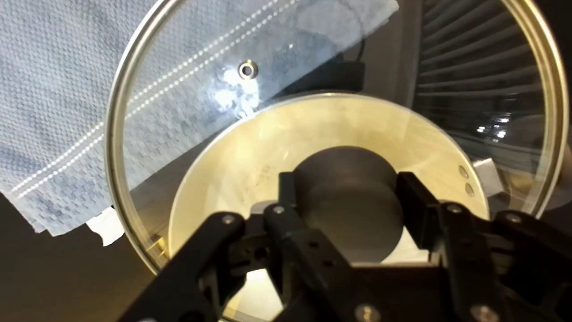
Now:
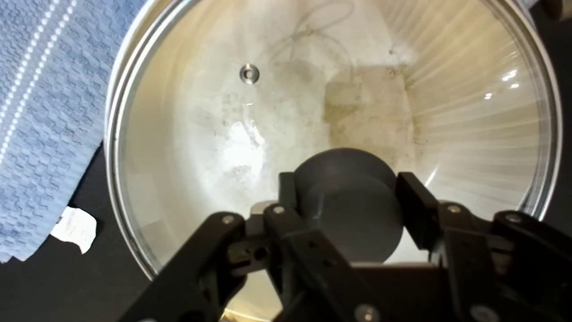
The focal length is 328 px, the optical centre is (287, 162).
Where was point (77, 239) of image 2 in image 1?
[104, 233]
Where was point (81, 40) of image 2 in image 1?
[179, 99]
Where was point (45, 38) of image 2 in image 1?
[154, 89]
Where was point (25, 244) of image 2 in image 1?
[63, 224]
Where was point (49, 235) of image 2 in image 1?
[84, 223]
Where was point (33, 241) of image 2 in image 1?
[70, 224]
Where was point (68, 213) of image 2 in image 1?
[107, 211]
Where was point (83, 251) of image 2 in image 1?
[105, 244]
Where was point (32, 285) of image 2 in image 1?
[49, 258]
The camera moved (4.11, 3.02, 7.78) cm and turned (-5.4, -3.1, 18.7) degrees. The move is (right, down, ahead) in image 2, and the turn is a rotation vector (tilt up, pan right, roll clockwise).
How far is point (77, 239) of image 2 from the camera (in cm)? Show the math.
In image 1: (104, 233)
Lens distortion: small
With the camera's turn undone = (104, 233) rotated by (5.4, 3.1, -18.7) degrees = (156, 249)
Shift in x = 156 - 77 = 79 px
Pixels from centre = 156 - 287 = -131 px
Depth = (focal length × move right - pixels from centre × move ahead) / shift = (328 × 4.11 - (-131) × 7.78) / 79 = (1348.08 - (-1019.18)) / 79 = 2367.26 / 79 = 30.0 cm
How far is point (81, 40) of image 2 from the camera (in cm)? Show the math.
In image 1: (179, 99)
Lens distortion: small
With the camera's turn undone = (179, 99) rotated by (5.4, 3.1, -18.7) degrees = (177, 104)
Shift in x = 177 - 81 = 96 px
Pixels from centre = 177 - 287 = -110 px
Depth = (focal length × move right - pixels from centre × move ahead) / shift = (328 × 4.11 - (-110) × 7.78) / 96 = (1348.08 - (-855.8)) / 96 = 2203.88 / 96 = 23.0 cm
